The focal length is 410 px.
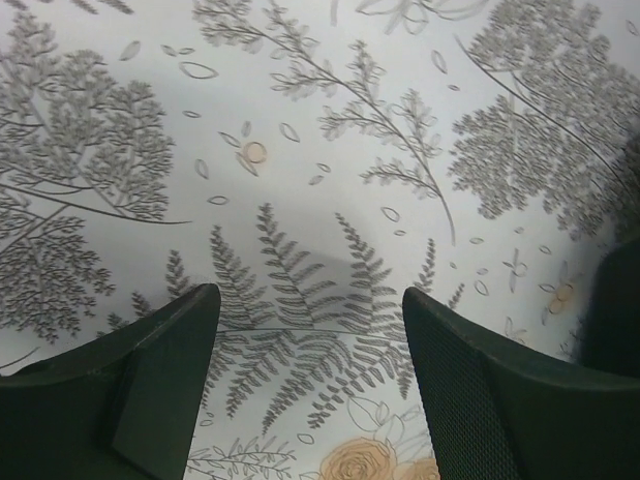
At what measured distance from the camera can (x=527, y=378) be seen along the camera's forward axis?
6.6cm

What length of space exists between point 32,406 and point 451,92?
0.518 ft

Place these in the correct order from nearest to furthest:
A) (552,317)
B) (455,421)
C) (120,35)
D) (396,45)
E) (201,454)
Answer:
(455,421) < (120,35) < (396,45) < (201,454) < (552,317)

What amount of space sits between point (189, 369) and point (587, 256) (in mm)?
187

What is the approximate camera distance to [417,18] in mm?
146

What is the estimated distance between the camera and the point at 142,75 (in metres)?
0.128

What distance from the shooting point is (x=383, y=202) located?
161mm

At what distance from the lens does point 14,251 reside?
5.21 inches

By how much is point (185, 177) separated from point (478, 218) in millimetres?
120

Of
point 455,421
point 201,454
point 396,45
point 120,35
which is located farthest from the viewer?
point 201,454

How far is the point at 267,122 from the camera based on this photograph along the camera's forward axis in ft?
0.467

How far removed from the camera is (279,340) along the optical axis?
16.6 centimetres

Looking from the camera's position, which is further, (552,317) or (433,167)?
(552,317)

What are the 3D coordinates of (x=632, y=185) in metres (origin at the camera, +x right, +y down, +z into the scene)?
(0.146, -0.025, 0.191)

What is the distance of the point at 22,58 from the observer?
4.69 inches

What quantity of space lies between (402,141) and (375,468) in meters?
0.157

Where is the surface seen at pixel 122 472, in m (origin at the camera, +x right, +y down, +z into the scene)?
(-0.039, 0.046, 0.077)

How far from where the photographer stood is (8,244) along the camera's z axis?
0.131 metres

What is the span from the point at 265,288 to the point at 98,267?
0.060 m

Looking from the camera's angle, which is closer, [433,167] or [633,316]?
[433,167]

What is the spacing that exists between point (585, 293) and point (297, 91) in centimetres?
17.1

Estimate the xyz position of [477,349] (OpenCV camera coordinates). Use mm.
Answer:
(34, 24, 88)

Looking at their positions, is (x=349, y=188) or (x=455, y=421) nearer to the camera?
(x=455, y=421)
